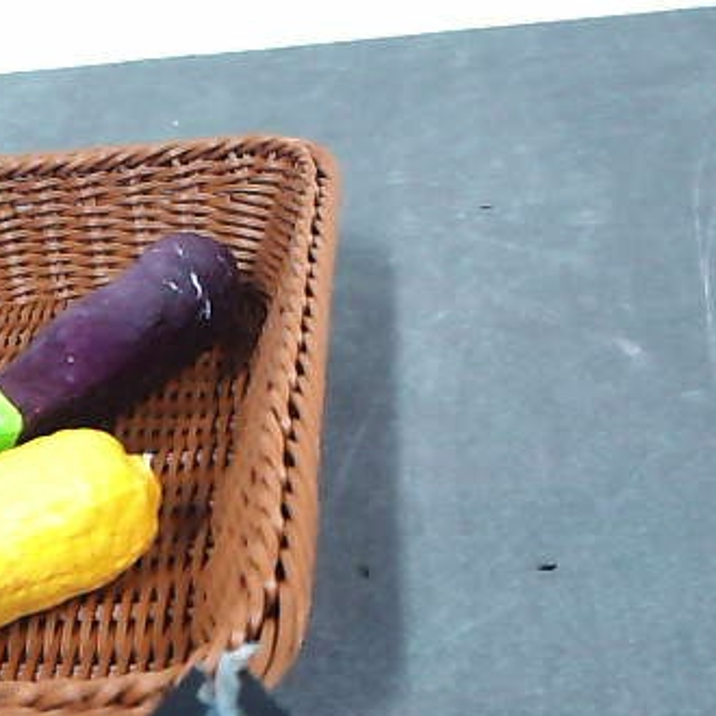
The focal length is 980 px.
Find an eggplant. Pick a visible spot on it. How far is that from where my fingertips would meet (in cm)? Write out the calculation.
Where the fingertips would meet: pixel (229, 686), depth ≈ 13.4 cm
Eggplant: pixel (161, 311), depth ≈ 31.9 cm
Ahead = object depth − fingertip depth = 31.9 − 13.4 = 18.5 cm
Right of the fingertips ≈ -2.2 cm
Down from the fingertips ≈ -8.7 cm
Straight-line distance = √(ahead² + right² + down²) = √(18.5² + (-2.2)² + (-8.7)²) = 20.6 cm
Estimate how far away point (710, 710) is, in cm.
24.2
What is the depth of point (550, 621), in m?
0.269
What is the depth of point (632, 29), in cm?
62.2
